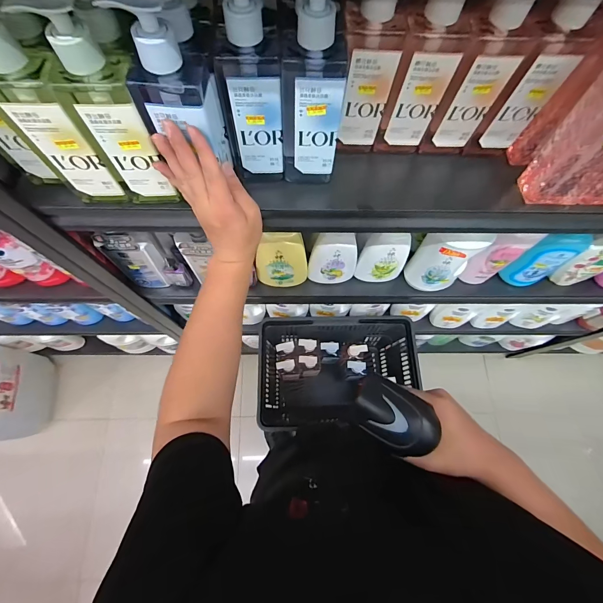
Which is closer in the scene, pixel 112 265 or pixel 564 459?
pixel 112 265

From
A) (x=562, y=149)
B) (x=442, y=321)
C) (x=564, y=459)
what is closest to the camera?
(x=562, y=149)

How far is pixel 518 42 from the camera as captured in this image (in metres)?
0.353

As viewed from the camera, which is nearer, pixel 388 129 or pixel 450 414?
pixel 450 414

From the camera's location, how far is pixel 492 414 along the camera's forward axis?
1547 mm

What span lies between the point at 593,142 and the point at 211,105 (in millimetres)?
438

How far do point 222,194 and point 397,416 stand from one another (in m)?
0.316

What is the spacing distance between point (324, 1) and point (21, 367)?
170.2cm

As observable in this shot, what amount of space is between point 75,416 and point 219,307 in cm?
154.8

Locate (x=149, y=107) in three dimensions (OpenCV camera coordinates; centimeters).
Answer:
(-14.8, -19.0, 31.1)

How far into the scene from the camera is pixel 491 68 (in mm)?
368

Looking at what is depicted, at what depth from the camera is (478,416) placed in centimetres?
164.1

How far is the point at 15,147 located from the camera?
0.386m

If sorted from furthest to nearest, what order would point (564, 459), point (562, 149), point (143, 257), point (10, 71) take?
point (564, 459), point (143, 257), point (562, 149), point (10, 71)

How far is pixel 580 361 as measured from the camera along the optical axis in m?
1.736

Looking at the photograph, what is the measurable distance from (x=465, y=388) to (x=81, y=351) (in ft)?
6.312

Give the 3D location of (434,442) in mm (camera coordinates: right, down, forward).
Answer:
(146, 156, 350)

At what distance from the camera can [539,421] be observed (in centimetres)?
197.9

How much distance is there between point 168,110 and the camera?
0.313 meters

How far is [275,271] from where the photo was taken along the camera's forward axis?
2.297 feet

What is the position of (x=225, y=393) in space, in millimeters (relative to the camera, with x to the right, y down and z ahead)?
(-101, 122, 423)

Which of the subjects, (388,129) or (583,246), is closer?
(388,129)

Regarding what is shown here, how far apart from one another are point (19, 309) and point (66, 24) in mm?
977
